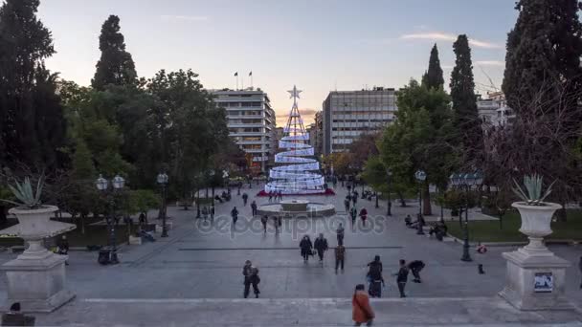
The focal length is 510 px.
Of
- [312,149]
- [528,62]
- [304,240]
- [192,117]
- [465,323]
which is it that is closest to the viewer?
[465,323]

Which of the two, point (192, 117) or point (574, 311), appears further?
point (192, 117)

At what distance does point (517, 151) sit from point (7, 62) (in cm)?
2925

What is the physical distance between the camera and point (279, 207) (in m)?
43.6

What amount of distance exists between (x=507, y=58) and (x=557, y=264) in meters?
25.3

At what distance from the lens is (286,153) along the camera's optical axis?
2034 inches

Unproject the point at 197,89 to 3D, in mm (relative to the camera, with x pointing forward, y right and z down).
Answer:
(37781, -6965, -5537)

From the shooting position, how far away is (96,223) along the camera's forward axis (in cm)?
3684

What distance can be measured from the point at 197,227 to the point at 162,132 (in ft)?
24.3

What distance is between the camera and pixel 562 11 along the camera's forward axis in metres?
30.9

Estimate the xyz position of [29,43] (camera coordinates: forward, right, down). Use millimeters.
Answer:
(31578, -16331, -7494)

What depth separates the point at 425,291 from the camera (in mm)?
16969

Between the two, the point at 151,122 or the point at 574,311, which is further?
the point at 151,122

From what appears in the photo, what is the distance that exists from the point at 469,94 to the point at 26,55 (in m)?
38.0

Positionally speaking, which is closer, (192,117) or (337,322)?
(337,322)

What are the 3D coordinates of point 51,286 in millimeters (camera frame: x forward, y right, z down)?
(12586, -5962, 3058)

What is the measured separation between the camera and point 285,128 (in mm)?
55719

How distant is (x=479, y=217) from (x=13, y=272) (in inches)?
1269

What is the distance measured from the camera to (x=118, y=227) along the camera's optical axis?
1362 inches

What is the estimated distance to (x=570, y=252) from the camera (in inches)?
926

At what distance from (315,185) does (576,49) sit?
26280 mm

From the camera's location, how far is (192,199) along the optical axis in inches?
1962

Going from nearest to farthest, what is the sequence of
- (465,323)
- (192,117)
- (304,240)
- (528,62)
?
(465,323), (304,240), (528,62), (192,117)
